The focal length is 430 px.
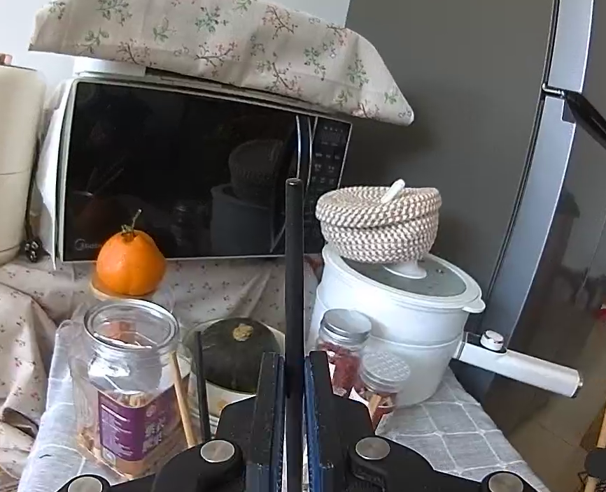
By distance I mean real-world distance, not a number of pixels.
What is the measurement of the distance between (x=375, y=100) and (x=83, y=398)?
0.597m

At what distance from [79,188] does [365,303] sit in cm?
39.5

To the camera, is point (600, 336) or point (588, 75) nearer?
point (588, 75)

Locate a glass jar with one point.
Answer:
[129, 384]

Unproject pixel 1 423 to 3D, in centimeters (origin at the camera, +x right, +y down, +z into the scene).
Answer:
(-46.1, 27.0, 49.7)

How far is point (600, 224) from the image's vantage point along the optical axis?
853mm

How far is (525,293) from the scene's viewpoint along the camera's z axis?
0.651 meters

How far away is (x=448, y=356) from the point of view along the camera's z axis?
22.38 inches

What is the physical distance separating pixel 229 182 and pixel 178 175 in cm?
8.3

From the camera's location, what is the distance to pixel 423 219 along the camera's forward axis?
0.538 metres

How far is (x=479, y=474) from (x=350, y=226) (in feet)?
1.210

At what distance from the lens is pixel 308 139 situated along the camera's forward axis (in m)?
0.671

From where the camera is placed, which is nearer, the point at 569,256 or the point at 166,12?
the point at 166,12

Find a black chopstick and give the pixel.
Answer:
(292,287)

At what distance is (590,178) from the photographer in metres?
0.691

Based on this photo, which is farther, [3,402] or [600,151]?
[600,151]

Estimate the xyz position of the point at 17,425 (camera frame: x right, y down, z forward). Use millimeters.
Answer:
(-443, 278, 515)

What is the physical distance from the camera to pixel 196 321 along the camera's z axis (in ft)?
2.350

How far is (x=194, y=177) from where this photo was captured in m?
0.591
